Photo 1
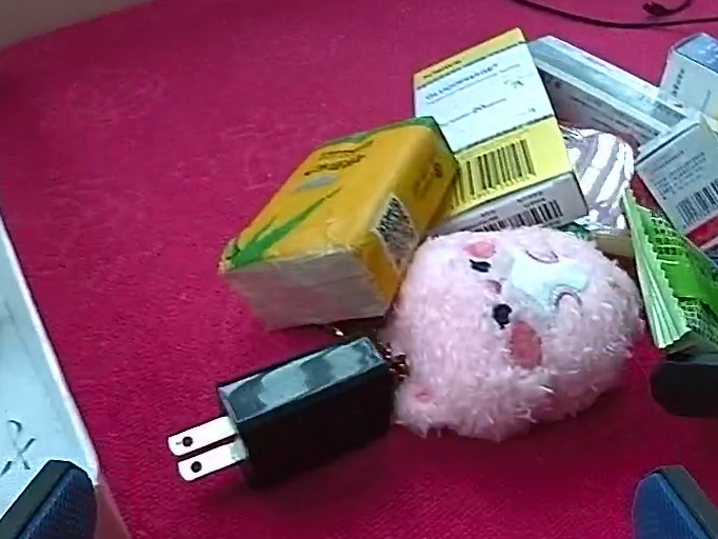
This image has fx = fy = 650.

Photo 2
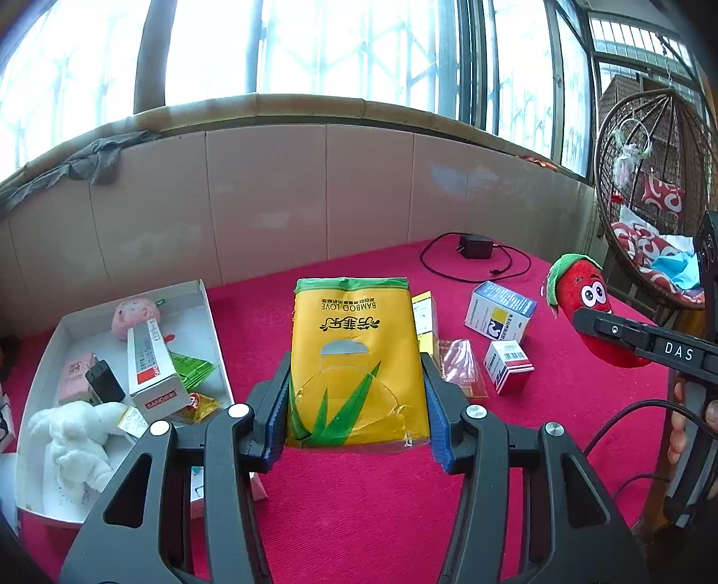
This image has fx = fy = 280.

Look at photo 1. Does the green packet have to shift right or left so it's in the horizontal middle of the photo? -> Left
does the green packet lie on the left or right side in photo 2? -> Left
